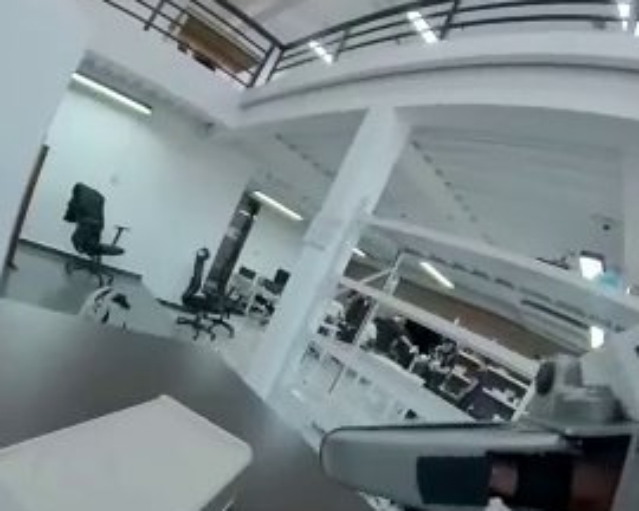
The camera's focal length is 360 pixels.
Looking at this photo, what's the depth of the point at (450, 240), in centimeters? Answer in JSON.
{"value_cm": 203.1}
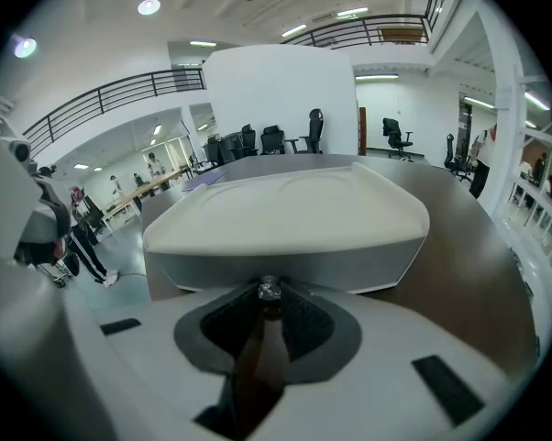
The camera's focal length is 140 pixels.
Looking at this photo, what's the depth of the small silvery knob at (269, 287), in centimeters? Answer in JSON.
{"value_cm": 10.3}
